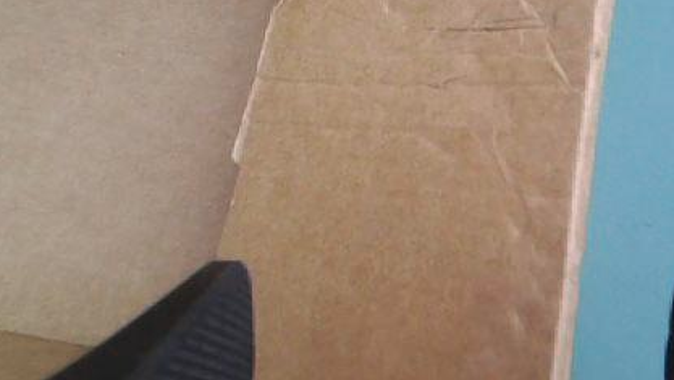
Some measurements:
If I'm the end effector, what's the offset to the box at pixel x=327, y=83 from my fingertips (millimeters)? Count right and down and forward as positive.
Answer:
-33, -10, 83
